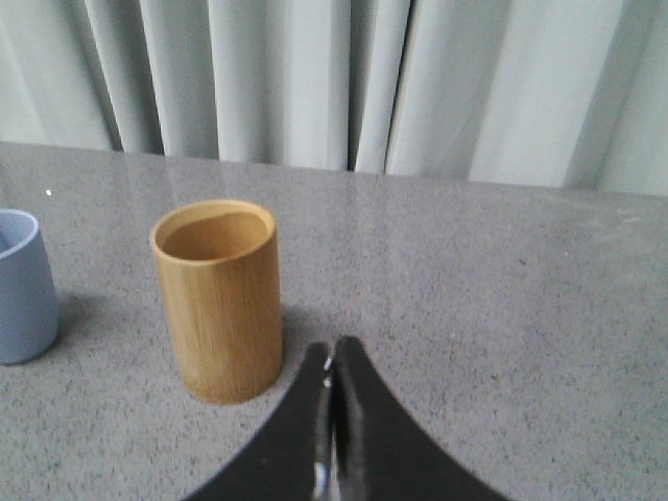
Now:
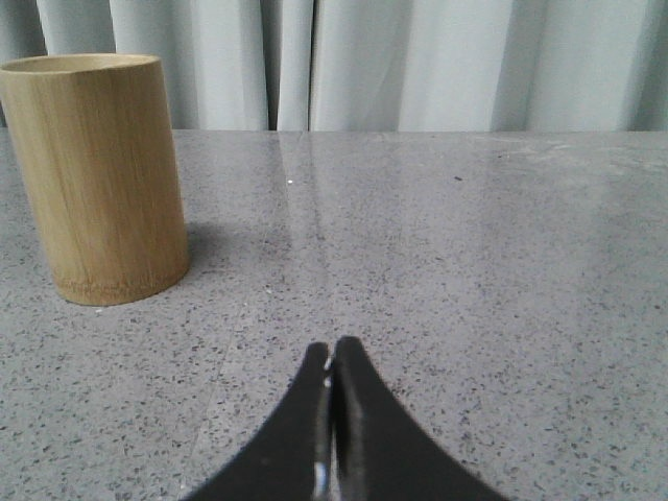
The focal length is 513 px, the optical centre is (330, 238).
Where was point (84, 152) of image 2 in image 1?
[216, 313]
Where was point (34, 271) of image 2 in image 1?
[162, 356]
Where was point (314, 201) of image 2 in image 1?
[387, 284]
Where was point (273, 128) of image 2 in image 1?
[352, 167]
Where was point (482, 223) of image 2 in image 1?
[538, 332]
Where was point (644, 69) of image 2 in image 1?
out of view
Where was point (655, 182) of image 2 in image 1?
out of view
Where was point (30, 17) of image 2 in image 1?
[140, 53]
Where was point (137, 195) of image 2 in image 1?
[251, 335]
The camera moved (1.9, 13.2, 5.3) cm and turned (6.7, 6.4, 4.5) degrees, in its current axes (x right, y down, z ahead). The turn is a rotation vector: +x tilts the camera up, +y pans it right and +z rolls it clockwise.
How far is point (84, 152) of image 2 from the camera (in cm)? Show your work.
Same point in image 1: (216, 313)
Lens distortion: small
Corrected for the turn = (216, 313) rotated by (-6.7, -6.4, -4.5) degrees = (159, 391)
Disparity in y = 391 - 152 = 239 px
Pixels from centre = 391 - 238 = 153 px
Depth = (focal length × move down - pixels from centre × move ahead) / disparity = (513 × 13.2 - 153 × 5.3) / 239 = (6771.6 - 810.9) / 239 = 5960.7 / 239 = 24.9 cm
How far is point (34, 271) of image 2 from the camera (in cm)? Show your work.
Same point in image 1: (162, 356)
Lens distortion: small
Corrected for the turn = (162, 356) rotated by (-6.7, -6.4, -4.5) degrees = (101, 445)
Disparity in y = 445 - 271 = 174 px
Pixels from centre = 445 - 238 = 207 px
Depth = (focal length × move down - pixels from centre × move ahead) / disparity = (513 × 13.2 - 207 × 5.3) / 174 = (6771.6 - 1097.1) / 174 = 5674.5 / 174 = 32.6 cm
